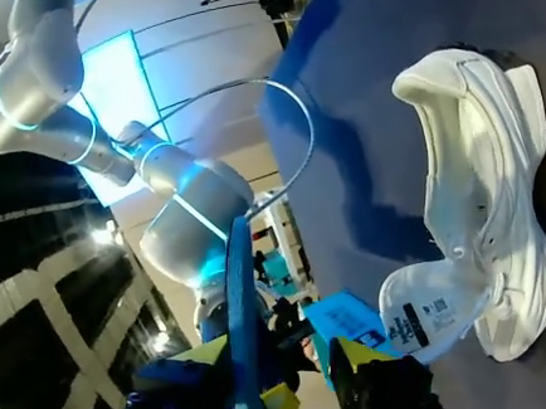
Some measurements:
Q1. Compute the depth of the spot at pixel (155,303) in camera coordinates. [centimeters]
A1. 555.8 centimeters.

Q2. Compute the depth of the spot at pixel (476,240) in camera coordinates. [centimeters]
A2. 12.3 centimeters.

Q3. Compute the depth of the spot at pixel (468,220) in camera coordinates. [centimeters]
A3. 18.5 centimeters.

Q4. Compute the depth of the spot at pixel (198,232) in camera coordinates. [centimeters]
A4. 34.4 centimeters.

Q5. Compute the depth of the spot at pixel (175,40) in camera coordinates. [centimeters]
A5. 180.2 centimeters.

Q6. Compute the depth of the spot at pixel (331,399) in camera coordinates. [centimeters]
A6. 183.1 centimeters.

